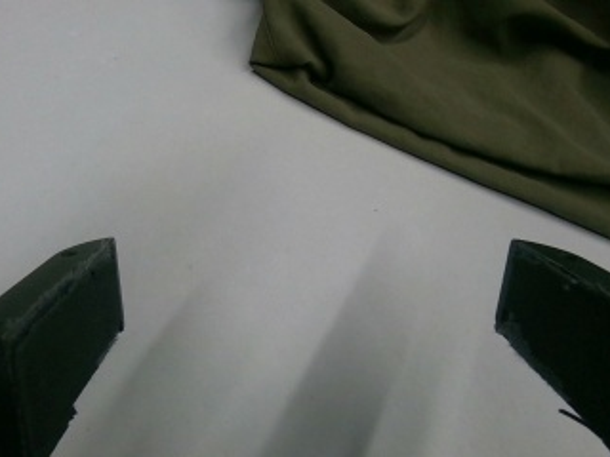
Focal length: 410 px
Guess how far the surface at x=136, y=328 is from the lens. (in centimeters)
11.3
Guess how far the surface at x=452, y=168 is from the lens. (in centimeters)
18.0
Guess how far the surface at x=439, y=370 is from the lens. (in centimeters)
13.1
